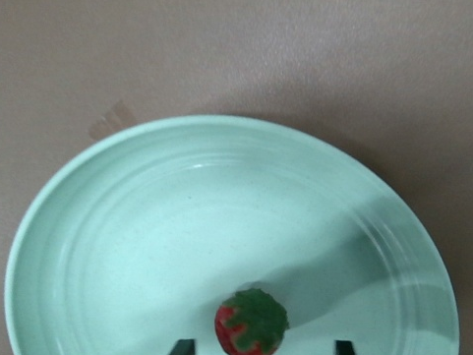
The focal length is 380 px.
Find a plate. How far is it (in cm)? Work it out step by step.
Pixel: (168, 231)
Edges: (5, 281), (449, 281)
Span in pixels = 449 - 5 = 444 px
Actual span ~ 18.4 cm
Depth = focal length * actual span / span in pixels = 380 * 18.4 / 444 = 15.7 cm
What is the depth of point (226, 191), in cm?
16.4
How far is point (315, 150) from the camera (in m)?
0.140
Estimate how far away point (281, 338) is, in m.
0.169
